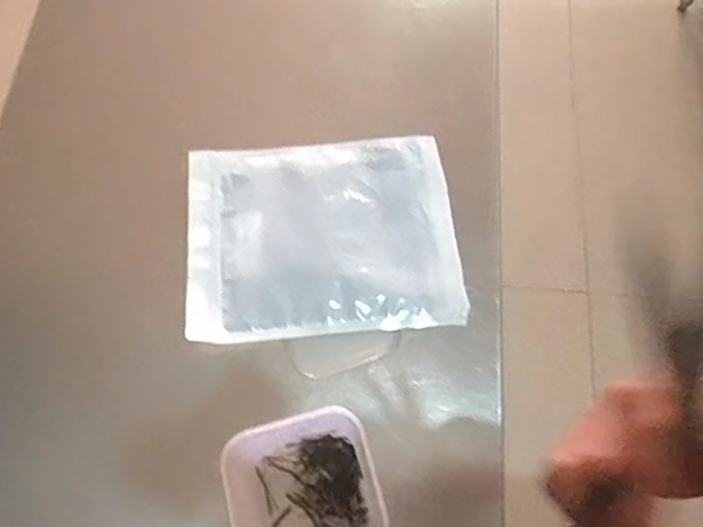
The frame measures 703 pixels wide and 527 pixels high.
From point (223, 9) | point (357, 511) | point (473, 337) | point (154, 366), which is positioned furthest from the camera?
point (223, 9)

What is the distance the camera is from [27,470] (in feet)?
2.153

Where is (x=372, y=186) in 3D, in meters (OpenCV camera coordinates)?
(0.024, -0.086, 0.689)

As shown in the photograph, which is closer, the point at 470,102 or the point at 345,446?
the point at 345,446

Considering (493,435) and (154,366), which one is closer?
(493,435)

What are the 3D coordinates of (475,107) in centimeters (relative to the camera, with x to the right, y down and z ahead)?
(15.8, -19.9, 78.4)

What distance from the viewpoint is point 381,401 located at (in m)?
0.616

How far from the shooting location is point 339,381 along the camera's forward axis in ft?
2.031

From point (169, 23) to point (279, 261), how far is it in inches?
22.14

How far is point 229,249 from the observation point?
0.659 m

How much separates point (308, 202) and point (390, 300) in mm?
141

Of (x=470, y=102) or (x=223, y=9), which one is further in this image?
(x=223, y=9)

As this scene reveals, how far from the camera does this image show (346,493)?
1.843 feet

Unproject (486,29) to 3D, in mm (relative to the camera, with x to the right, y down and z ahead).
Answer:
(164, -282, 744)

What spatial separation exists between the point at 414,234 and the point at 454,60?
267 millimetres

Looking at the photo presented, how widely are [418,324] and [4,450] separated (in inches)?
18.15

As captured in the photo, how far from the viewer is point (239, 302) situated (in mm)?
634

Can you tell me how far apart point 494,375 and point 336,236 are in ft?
0.711

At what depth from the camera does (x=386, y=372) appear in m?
0.624

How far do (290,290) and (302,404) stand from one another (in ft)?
0.379

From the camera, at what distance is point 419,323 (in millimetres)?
638

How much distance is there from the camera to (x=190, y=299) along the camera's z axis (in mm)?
637

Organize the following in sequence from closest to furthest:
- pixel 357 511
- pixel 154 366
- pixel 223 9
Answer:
pixel 357 511 → pixel 154 366 → pixel 223 9
